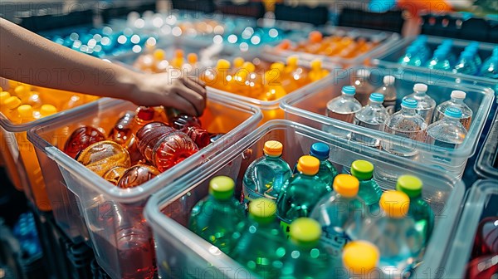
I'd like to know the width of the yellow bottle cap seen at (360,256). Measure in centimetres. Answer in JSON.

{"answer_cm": 3.0}

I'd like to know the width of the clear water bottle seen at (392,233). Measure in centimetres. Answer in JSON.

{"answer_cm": 6.4}

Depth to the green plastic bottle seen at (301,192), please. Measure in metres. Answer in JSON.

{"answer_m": 0.571}

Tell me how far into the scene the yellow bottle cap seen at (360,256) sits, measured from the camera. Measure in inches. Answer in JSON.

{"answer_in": 17.5}

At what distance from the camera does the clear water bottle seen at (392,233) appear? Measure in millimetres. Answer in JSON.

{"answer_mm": 488}

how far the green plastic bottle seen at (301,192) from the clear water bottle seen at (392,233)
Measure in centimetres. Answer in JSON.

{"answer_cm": 12.0}

